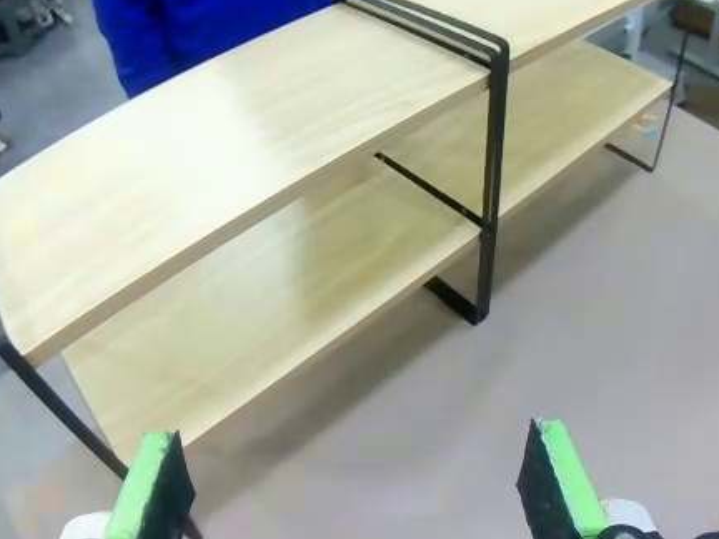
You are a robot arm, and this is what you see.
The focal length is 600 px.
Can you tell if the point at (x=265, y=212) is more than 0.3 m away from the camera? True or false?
True.
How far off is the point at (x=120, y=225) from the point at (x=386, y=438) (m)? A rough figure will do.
Somewhere around 0.37 m.
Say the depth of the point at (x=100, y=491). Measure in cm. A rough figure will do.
59 cm.
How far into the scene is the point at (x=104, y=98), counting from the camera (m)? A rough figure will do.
Looks like 2.73 m.
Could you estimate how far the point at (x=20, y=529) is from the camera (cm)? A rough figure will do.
Roughly 56 cm.
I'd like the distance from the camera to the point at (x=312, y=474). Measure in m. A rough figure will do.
Approximately 0.61 m.
